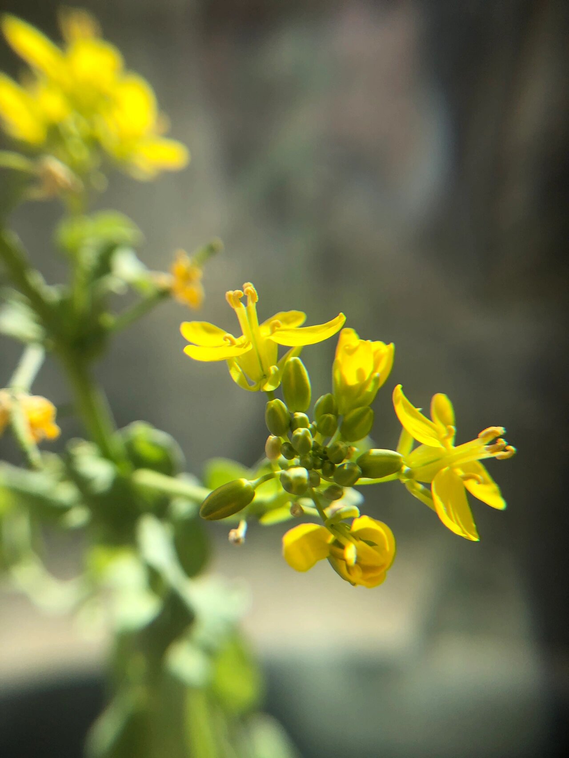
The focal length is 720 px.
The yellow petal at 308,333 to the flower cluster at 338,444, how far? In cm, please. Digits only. 1
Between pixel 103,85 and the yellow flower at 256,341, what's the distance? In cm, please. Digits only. 5
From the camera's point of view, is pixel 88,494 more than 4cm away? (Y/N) Y
